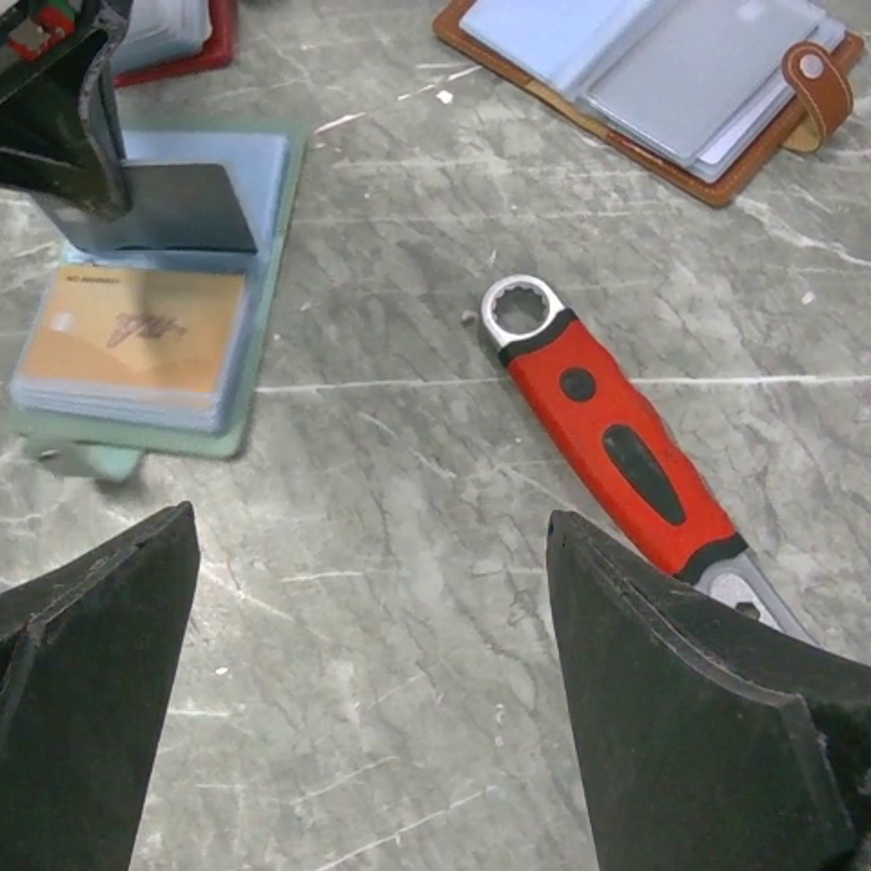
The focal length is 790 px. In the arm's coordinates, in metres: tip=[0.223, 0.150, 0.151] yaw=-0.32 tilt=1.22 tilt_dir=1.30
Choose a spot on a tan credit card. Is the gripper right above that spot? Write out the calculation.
Tan credit card: pixel (135, 325)
Going straight down, the gripper lands at: (439, 617)
Error right in the picture ~ -0.121 m
Error up in the picture ~ 0.117 m
Picture right, in the arm's axes = (cos(yaw), sin(yaw)) = (cos(-0.32), sin(-0.32)) = (0.949, -0.315)
Picture up, in the arm's axes = (-sin(yaw), cos(yaw)) = (0.315, 0.949)
Move = error right * picture right + error up * picture up = -0.121 * (0.949, -0.315) + 0.117 * (0.315, 0.949) = (-0.078, 0.149) m
Goal = tip + move = (0.223, 0.150) + (-0.078, 0.149) = (0.145, 0.299) m
Length of the move = sqrt((-0.078)**2 + 0.149**2) = 0.168 m
Lined up (within 0.02 m)? 0.168 >= 0.02, so no
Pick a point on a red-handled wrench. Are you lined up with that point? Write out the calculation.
Red-handled wrench: pixel (605, 425)
Going straight down, the gripper lands at: (439, 617)
Error right in the picture ~ 0.063 m
Error up in the picture ~ 0.064 m
Picture right, in the arm's axes = (cos(yaw), sin(yaw)) = (cos(-0.32), sin(-0.32)) = (0.949, -0.315)
Picture up, in the arm's axes = (-sin(yaw), cos(yaw)) = (0.315, 0.949)
Move = error right * picture right + error up * picture up = 0.063 * (0.949, -0.315) + 0.064 * (0.315, 0.949) = (0.080, 0.041) m
Goal = tip + move = (0.223, 0.150) + (0.080, 0.041) = (0.303, 0.191) m
Length of the move = sqrt(0.080**2 + 0.041**2) = 0.090 m
Lined up (within 0.02 m)? 0.090 >= 0.02, so no
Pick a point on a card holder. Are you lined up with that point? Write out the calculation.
Card holder: pixel (813, 68)
Going straight down, the gripper lands at: (439, 617)
Error right in the picture ~ 0.152 m
Error up in the picture ~ 0.199 m
Picture right, in the arm's axes = (cos(yaw), sin(yaw)) = (cos(-0.32), sin(-0.32)) = (0.949, -0.315)
Picture up, in the arm's axes = (-sin(yaw), cos(yaw)) = (0.315, 0.949)
Move = error right * picture right + error up * picture up = 0.152 * (0.949, -0.315) + 0.199 * (0.315, 0.949) = (0.207, 0.141) m
Goal = tip + move = (0.223, 0.150) + (0.207, 0.141) = (0.430, 0.291) m
Length of the move = sqrt(0.207**2 + 0.141**2) = 0.250 m
Lined up (within 0.02 m)? 0.250 >= 0.02, so no
